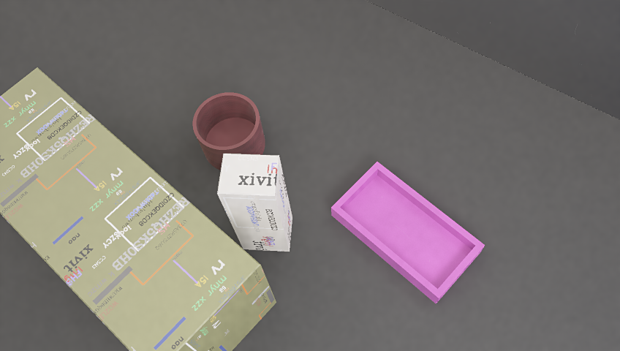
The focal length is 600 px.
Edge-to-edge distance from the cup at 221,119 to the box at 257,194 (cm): 4.1
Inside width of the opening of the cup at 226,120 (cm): 4.8
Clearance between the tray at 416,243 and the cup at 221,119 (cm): 7.9
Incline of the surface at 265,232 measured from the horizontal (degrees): 90
